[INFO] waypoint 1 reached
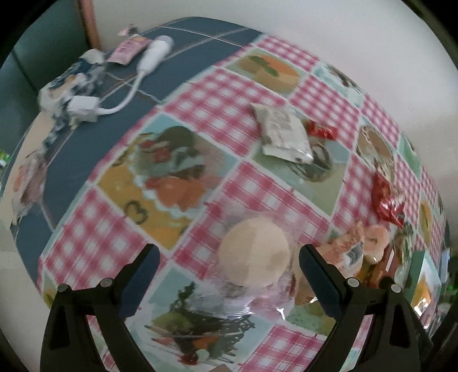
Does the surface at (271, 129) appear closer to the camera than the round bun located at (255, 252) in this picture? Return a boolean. false
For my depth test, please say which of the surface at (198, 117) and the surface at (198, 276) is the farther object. the surface at (198, 117)
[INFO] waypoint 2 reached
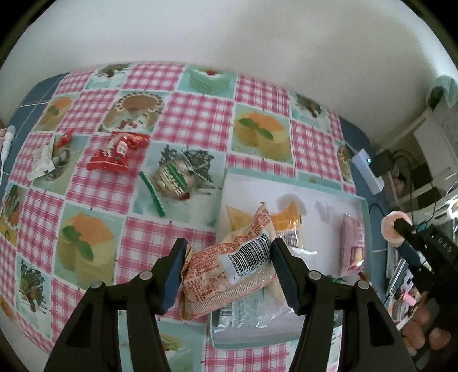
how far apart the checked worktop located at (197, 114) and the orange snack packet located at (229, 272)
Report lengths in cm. 27.4 centimetres
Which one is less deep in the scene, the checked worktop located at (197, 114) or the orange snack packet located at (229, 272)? the orange snack packet
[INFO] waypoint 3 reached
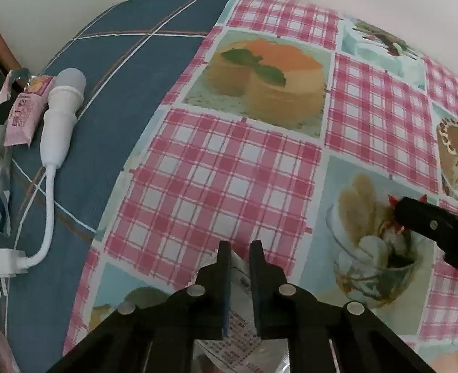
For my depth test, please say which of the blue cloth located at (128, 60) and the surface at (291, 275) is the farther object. the blue cloth located at (128, 60)
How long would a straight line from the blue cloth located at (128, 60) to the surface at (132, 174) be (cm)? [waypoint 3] 15.1 centimetres
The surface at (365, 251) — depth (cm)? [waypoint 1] 14.9 centimetres
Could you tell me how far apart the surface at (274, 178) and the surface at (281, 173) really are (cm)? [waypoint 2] 4.5 centimetres
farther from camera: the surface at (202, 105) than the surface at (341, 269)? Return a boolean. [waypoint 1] true
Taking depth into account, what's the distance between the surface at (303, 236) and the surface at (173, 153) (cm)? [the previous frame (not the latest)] 23.8 centimetres
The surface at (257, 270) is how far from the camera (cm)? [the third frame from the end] 10.8 centimetres
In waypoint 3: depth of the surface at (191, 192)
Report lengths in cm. 14.6 centimetres
